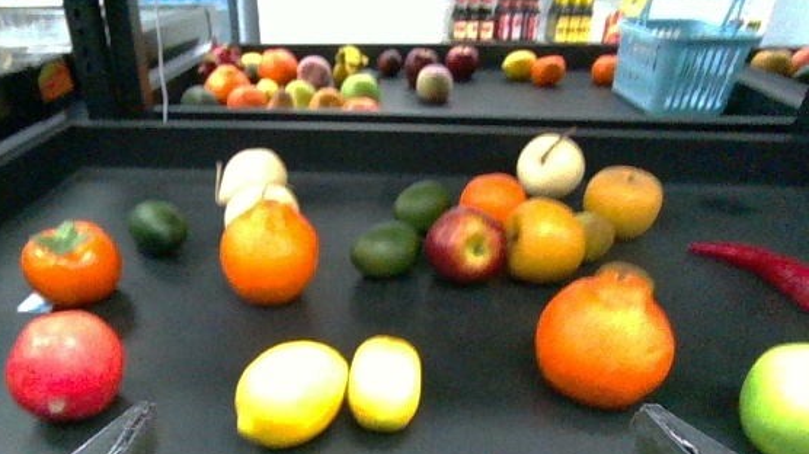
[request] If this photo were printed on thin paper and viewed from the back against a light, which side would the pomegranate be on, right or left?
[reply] right
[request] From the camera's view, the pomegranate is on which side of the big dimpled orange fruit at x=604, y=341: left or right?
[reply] left
